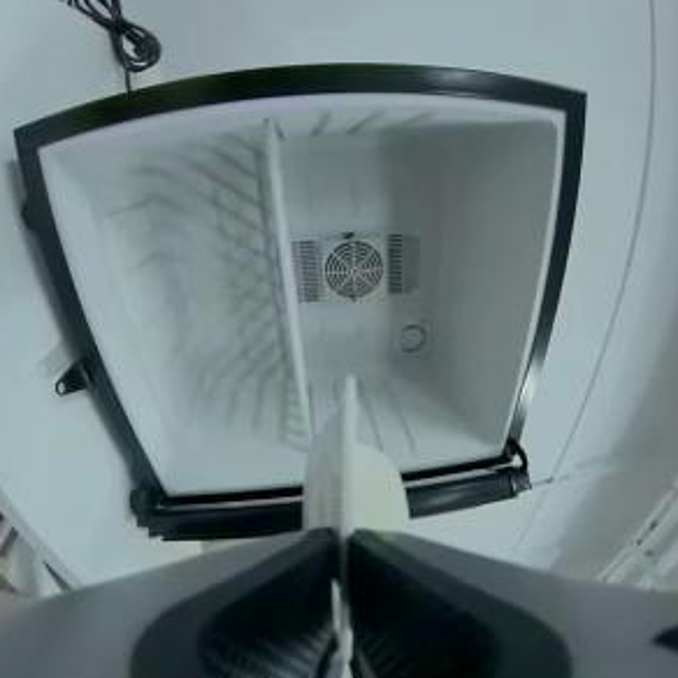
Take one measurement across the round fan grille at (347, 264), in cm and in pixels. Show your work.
Real span ≈ 7.8 cm
Opposite edges: (333, 249), (372, 289)
Span in pixels = √((372 − 333)² + (289 − 249)²) = 56 px
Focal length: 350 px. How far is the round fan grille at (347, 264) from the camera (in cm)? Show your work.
Depth = focal length × real span ÷ span in pixels = 350 × 7.8 ÷ 56 = 48.8 cm
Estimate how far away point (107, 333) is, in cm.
28.1
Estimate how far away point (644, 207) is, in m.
0.916
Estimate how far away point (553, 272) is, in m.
0.295
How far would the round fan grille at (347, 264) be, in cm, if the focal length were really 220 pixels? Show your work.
Depth = focal length × real span ÷ span in pixels = 220 × 7.8 ÷ 56 = 30.6 cm
